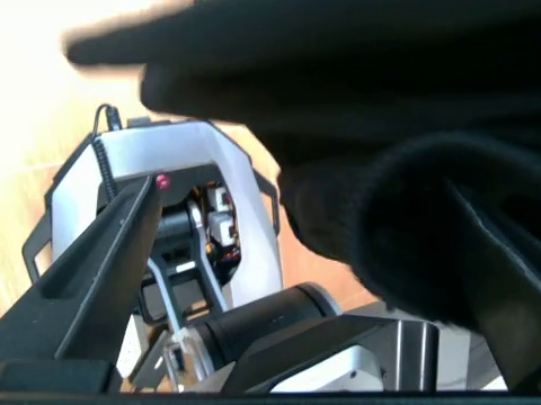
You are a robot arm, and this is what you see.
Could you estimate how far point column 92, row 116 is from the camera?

93.9 centimetres

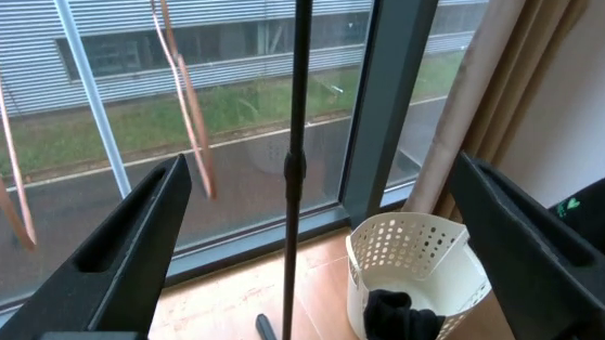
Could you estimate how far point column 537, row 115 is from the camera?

118.3 centimetres

